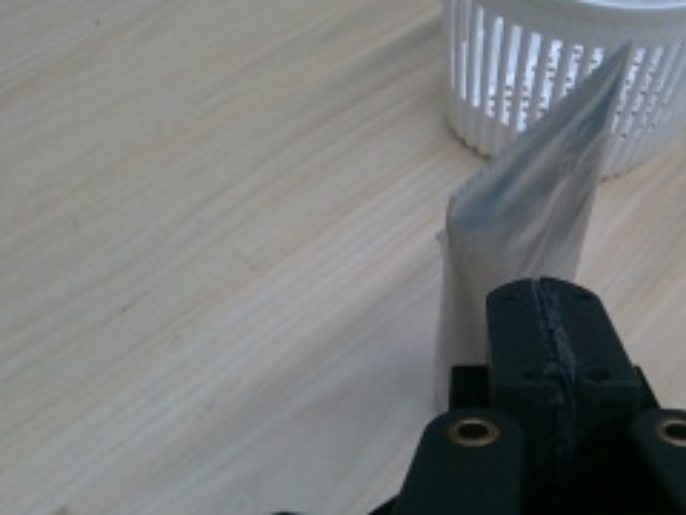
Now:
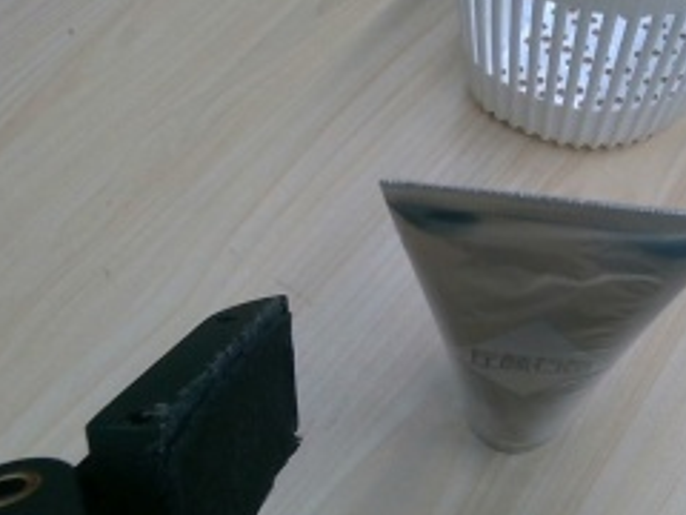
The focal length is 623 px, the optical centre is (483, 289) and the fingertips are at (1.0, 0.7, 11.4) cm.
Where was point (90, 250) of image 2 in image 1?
[65, 199]
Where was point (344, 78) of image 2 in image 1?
[335, 94]
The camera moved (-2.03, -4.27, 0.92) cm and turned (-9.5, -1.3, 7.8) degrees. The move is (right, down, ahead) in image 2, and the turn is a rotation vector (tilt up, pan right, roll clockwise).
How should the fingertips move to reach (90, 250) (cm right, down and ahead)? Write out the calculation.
Same point in image 1: (65, 199)
Lens distortion: small
Corrected for the turn = (65, 199) rotated by (9.5, 1.3, -7.8) degrees = (57, 151)
Disparity in y = 151 - 250 = -99 px
Pixels from centre = 151 - 289 = -138 px
Depth = (focal length * move down - pixels from centre * move ahead) / disparity = (623 * (-4.27) - (-138) * 0.92) / (-99) = (-2660.21 - (-126.96)) / (-99) = -2533.25 / (-99) = 25.6 cm
Right of the camera ≈ -16.3 cm
Down from the camera ≈ -1.6 cm
Offset = (right, down, depth) - fingertips = (-16.3, -1.6, 25.6) - (1.0, 0.7, 11.4) = (-17.3, -2.3, 14.2) cm
Between the fingers? no
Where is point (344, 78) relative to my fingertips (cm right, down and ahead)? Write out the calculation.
Same point in image 1: (335, 94)
Lens distortion: small
Corrected for the turn = (335, 94) rotated by (9.5, 1.3, -7.8) degrees = (307, -2)
Disparity in y = -2 - 78 = -80 px
Pixels from centre = -2 - 289 = -291 px
Depth = (focal length * move down - pixels from centre * move ahead) / disparity = (623 * (-4.27) - (-291) * 0.92) / (-80) = (-2660.21 - (-267.72)) / (-80) = -2392.49 / (-80) = 29.9 cm
Right of the camera = (x - centre x) * depth / focal length = (344 - 483) * 29.9 / 623 = -6.7 cm
Down from the camera = (y - centre y) * depth / focal length = (78 - 289) * 29.9 / 623 = -10.1 cm
Offset = (right, down, depth) - fingertips = (-6.7, -10.1, 29.9) - (1.0, 0.7, 11.4) = (-7.7, -10.8, 18.5) cm
Between the fingers? no
